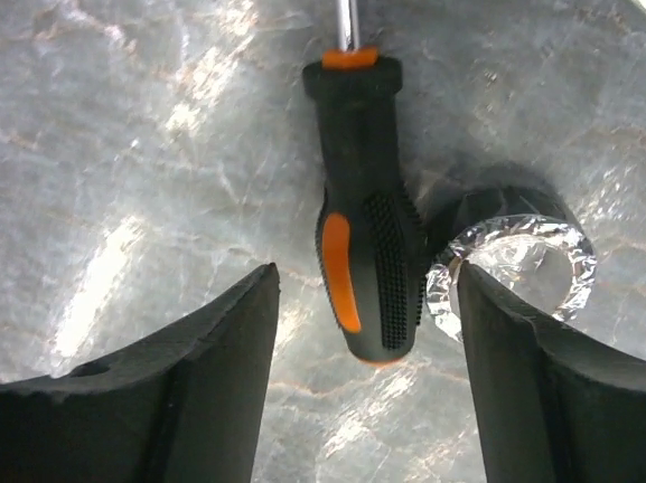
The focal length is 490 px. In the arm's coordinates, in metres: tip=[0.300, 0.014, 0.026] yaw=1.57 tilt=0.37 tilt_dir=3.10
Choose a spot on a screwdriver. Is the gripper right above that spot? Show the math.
Screwdriver: pixel (368, 242)
Where the gripper would land: (368, 276)
Error right in the picture: about 0.000 m
Error up in the picture: about 0.018 m
Picture right, in the arm's axes = (cos(yaw), sin(yaw)) = (cos(1.57), sin(1.57)) = (0.001, 1.000)
Picture up, in the arm's axes = (-sin(yaw), cos(yaw)) = (-1.000, 0.001)
Move = error right * picture right + error up * picture up = 0.000 * (0.001, 1.000) + 0.018 * (-1.000, 0.001) = (-0.018, 0.000) m
New position = tip + move = (0.300, 0.014) + (-0.018, 0.000) = (0.282, 0.014) m
Length of the move = sqrt((-0.018)^2 + 0.000^2) = 0.018 m
Lined up (within 0.02 m)? 0.018 < 0.02, so yes
